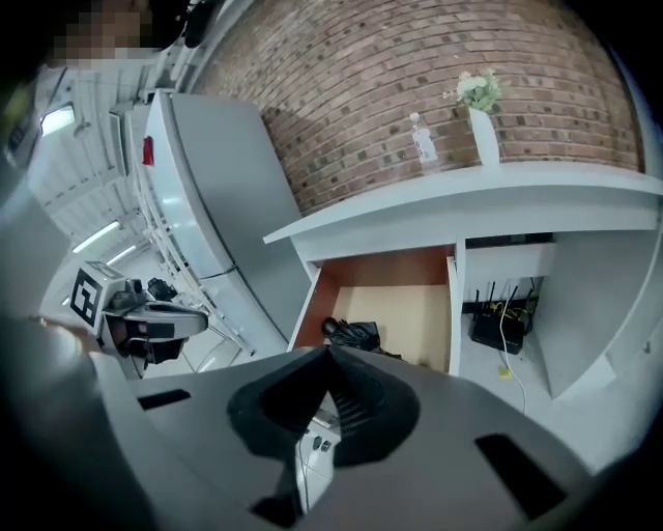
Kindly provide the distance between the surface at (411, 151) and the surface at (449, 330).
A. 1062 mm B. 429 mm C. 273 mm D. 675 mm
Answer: D
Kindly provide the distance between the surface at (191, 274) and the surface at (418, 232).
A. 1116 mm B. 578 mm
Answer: A
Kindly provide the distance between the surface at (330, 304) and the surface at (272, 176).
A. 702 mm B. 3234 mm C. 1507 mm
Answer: A
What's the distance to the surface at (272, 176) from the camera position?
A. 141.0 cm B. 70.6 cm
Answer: B
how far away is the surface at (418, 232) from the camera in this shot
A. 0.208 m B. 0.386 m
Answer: A
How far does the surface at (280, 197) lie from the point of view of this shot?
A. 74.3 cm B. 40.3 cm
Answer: A
